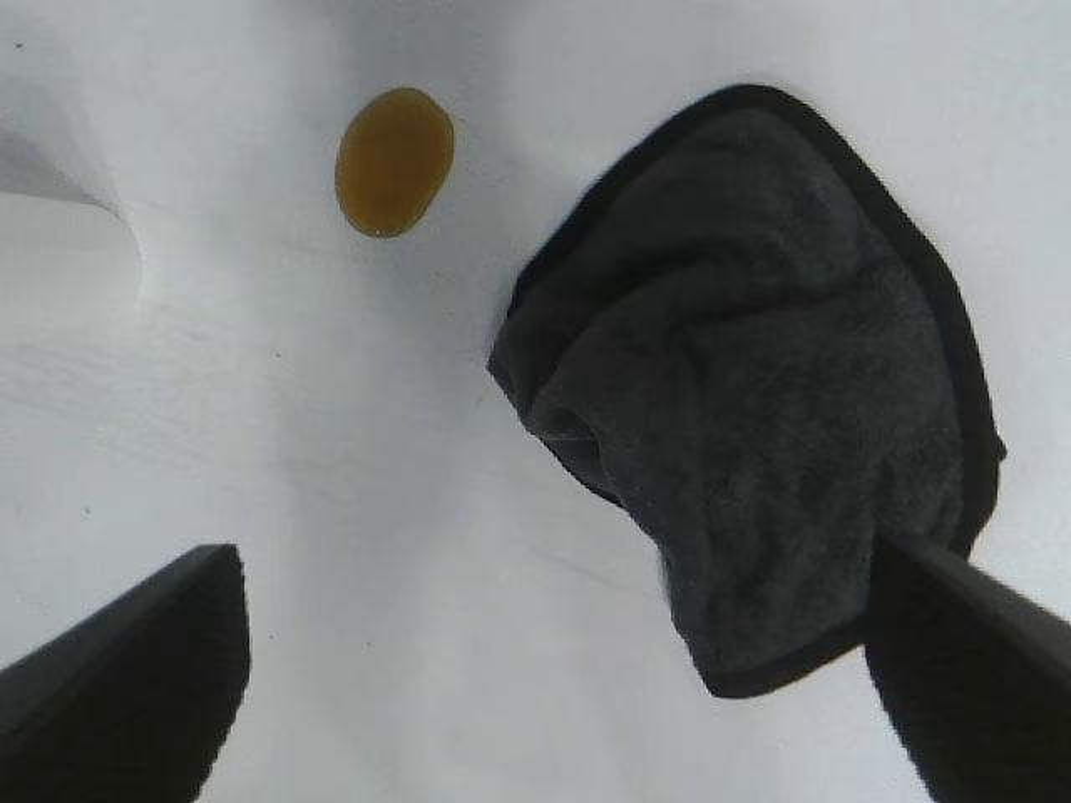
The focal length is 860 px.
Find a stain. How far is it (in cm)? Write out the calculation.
Position in the image: (395, 154)
Opposite edges: (356, 226), (430, 97)
Span in the image = √((430 − 356)² + (226 − 97)²) = 149 px
Real span ≈ 5.3 cm
Distance from the camera = focal length × real span ÷ span in the image = 860 × 5.3 ÷ 149 = 30.6 cm
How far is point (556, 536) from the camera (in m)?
0.302
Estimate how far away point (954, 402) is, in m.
0.246
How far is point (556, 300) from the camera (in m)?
0.283
